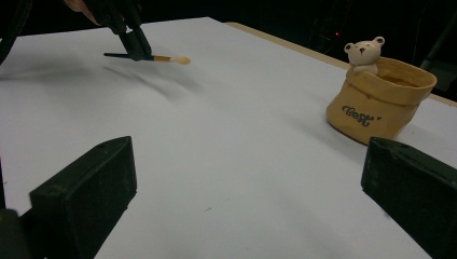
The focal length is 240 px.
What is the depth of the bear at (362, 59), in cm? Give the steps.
True size ≈ 2.9 cm
Endpoints: (361, 71), (364, 41)
Apparent size = √((364 - 361)² + (71 - 41)²) = 30 px
Distance from the camera = focal length × true size / apparent size = 240 × 2.9 / 30 = 23.2 cm
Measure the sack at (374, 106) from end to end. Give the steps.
True size ≈ 10.0 cm
Endpoints: (356, 139), (400, 61)
Apparent size = √((400 - 356)² + (139 - 61)²) = 90 px
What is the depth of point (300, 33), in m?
1.56
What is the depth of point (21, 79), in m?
0.33
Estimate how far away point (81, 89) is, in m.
0.32
